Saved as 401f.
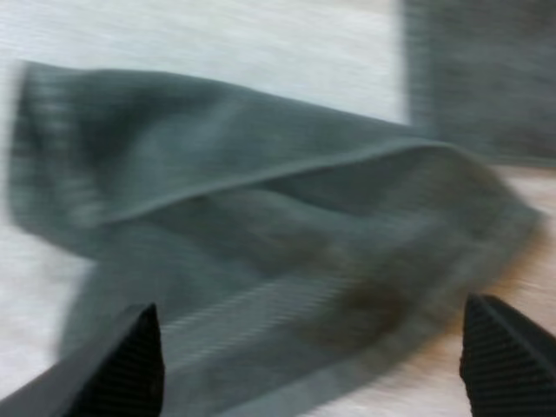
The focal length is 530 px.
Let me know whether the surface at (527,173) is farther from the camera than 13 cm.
Yes.
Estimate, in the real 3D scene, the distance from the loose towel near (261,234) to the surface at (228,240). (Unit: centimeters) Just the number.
2.0
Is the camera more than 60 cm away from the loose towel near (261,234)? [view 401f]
No.
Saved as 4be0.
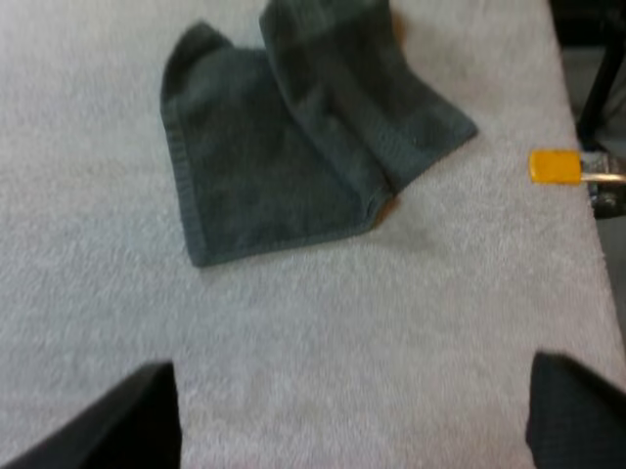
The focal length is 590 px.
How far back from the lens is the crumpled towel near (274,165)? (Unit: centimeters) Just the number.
44.2
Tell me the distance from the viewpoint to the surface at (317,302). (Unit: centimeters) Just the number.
40.5
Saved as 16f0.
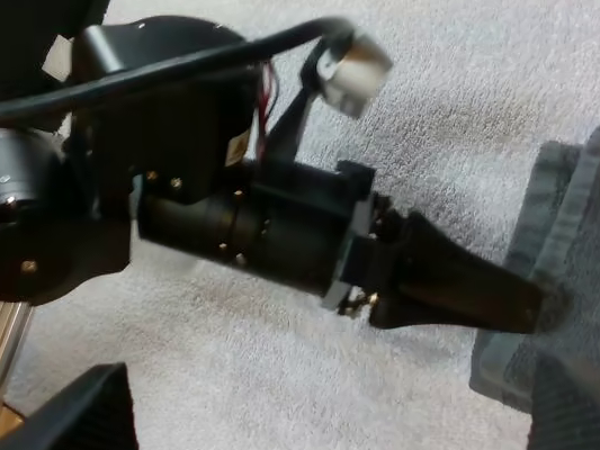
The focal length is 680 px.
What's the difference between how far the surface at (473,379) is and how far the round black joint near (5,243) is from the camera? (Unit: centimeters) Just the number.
11.2
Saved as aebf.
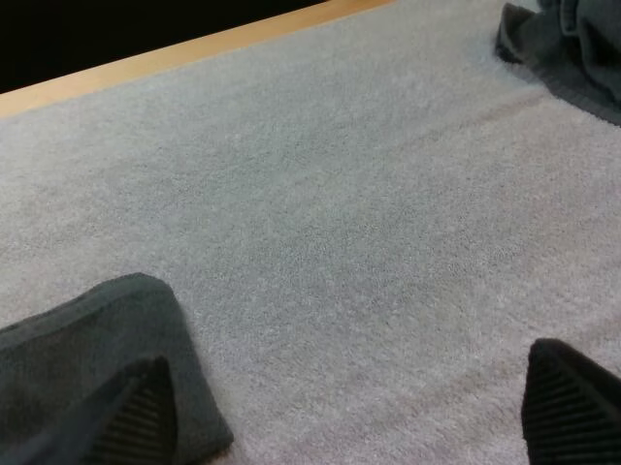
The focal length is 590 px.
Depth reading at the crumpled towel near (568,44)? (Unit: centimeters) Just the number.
53.3
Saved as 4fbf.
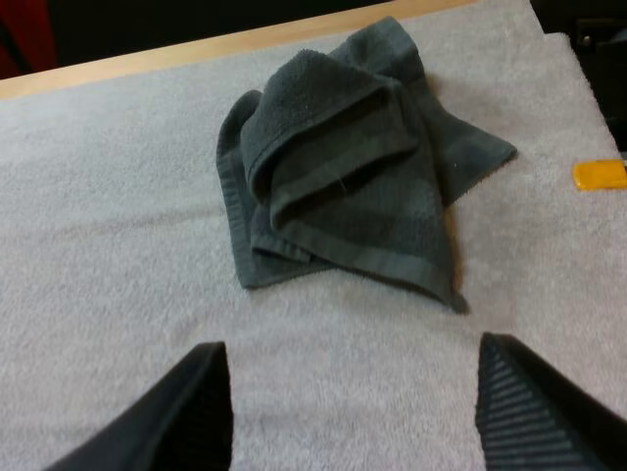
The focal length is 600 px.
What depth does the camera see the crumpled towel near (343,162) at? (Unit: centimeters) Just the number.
43.4
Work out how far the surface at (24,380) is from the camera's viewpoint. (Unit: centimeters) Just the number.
43.0
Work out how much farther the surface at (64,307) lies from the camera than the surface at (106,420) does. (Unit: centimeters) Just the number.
8.2
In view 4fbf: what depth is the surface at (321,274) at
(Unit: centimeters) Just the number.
42.9
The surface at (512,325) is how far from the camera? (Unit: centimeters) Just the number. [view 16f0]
31.7
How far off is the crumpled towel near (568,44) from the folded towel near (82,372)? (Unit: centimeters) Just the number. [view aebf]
47.8
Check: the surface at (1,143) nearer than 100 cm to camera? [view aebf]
Yes.
